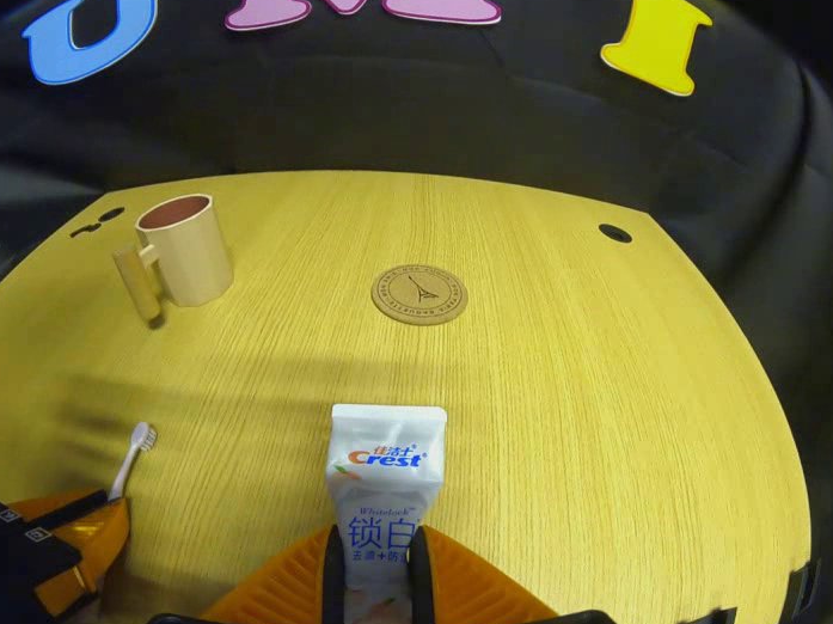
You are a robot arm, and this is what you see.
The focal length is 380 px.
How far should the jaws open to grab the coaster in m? 0.088
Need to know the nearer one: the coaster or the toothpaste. toothpaste
